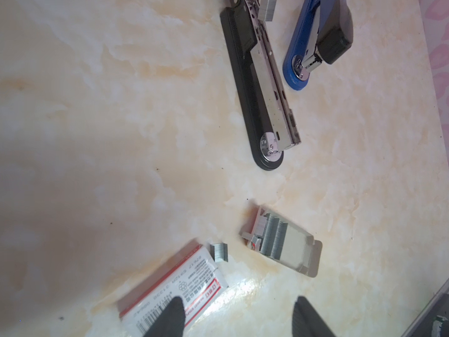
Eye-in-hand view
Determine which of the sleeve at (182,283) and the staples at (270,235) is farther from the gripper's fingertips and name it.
staples
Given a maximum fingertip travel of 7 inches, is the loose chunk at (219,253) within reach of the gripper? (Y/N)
Y
